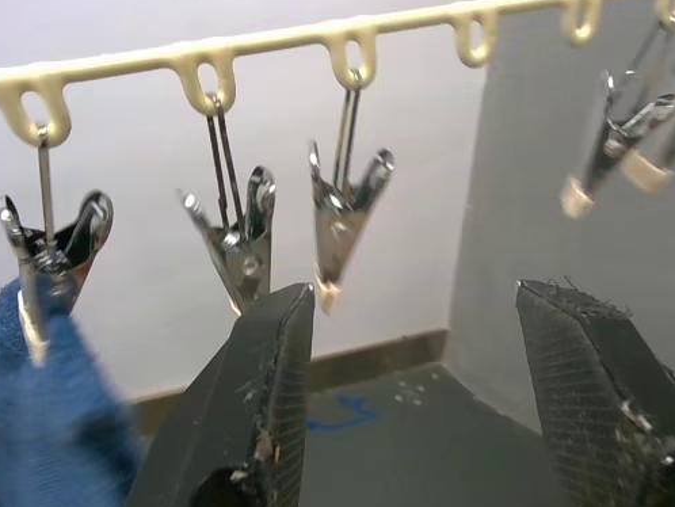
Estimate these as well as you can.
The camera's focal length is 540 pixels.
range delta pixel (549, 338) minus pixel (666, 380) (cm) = 2.2
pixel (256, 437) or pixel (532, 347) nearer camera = pixel (256, 437)
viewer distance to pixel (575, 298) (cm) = 8.6
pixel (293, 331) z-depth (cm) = 8.2
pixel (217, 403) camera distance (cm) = 6.9
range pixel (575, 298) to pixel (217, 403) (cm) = 5.9
